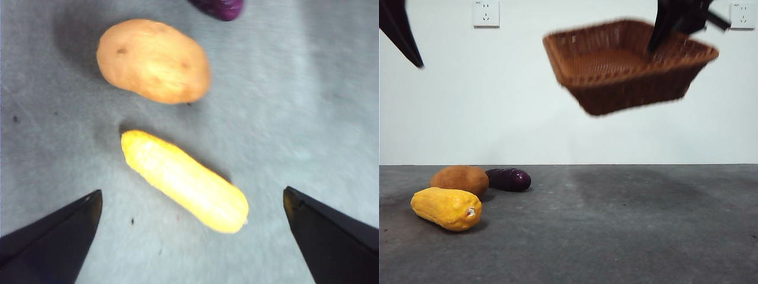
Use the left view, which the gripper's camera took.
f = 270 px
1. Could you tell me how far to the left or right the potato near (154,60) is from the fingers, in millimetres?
29 mm left.
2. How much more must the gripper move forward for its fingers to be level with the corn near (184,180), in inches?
Approximately 3 in.
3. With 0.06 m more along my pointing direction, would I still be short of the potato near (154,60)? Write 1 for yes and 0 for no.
1
